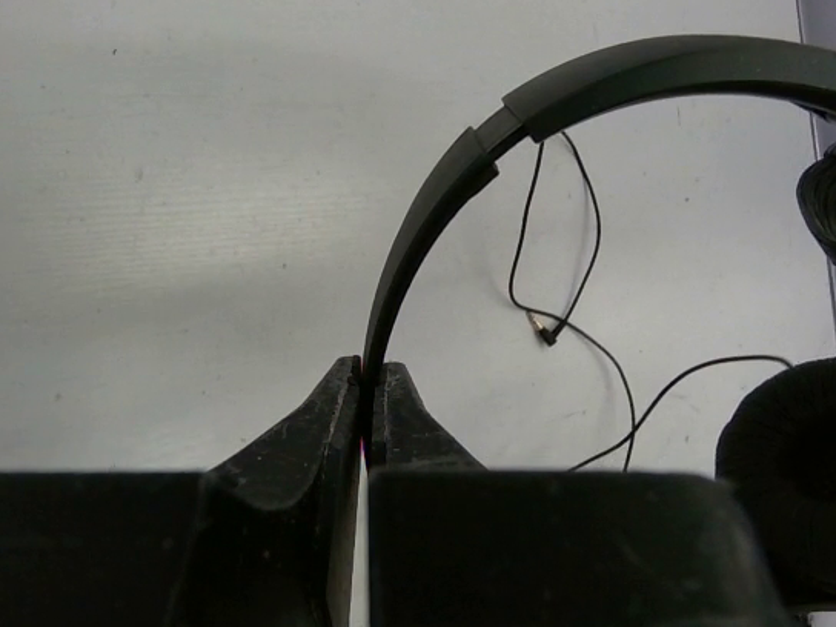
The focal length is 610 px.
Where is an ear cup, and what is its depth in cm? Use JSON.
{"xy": [807, 451], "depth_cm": 16.2}
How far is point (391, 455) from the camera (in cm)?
8.8
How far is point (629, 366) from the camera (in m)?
0.46
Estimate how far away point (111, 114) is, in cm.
30.5
